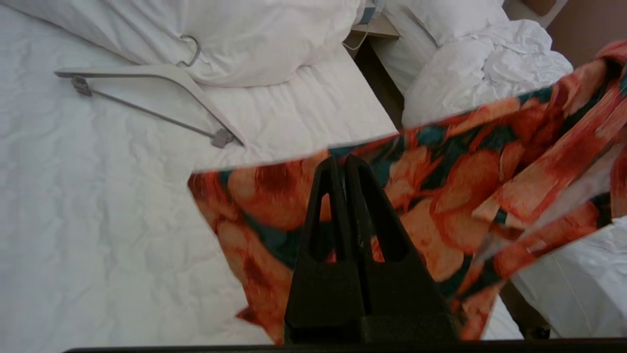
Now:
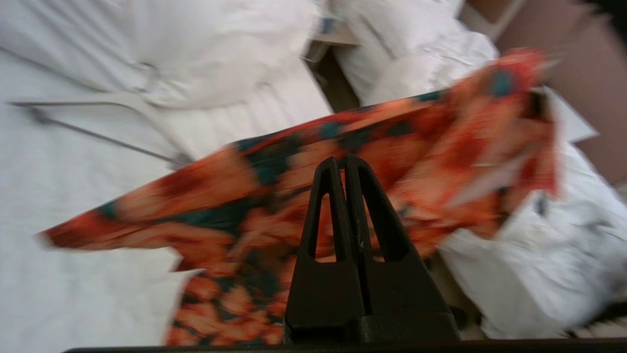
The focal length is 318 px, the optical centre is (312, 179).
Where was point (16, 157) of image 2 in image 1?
[58, 125]
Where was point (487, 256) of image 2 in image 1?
[555, 257]
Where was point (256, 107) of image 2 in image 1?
[299, 88]
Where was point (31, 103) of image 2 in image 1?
[75, 74]
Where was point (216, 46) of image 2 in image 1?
[262, 18]
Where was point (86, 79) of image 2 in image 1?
[130, 52]
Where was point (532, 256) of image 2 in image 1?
[612, 257]
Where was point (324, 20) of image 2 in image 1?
[364, 9]
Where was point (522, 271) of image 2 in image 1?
[601, 274]
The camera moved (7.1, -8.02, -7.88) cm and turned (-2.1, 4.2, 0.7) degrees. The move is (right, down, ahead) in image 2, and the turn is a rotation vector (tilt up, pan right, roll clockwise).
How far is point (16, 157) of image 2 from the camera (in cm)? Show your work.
Match in image 1: (58, 125)
Lens distortion: small
Without the rotation = (58, 125) rotated by (2.1, -4.2, -0.7) degrees = (15, 112)
Parallax in y = 112 − 157 = -45 px
Pixels from centre = 112 − 179 = -67 px
Depth = (focal length × move down − pixels from centre × move ahead) / parallax = (318 × (-8.02) − (-67) × (-7.88)) / (-45) = (-2550.36 − 527.96) / (-45) = -3078.32 / (-45) = 68.4 cm
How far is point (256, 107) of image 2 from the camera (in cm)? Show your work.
Match in image 1: (299, 88)
Lens distortion: small
Without the rotation = (299, 88) rotated by (2.1, -4.2, -0.7) degrees = (274, 75)
Parallax in y = 75 − 107 = -32 px
Pixels from centre = 75 − 179 = -104 px
Depth = (focal length × move down − pixels from centre × move ahead) / parallax = (318 × (-8.02) − (-104) × (-7.88)) / (-32) = (-2550.36 − 819.52) / (-32) = -3369.88 / (-32) = 105.3 cm
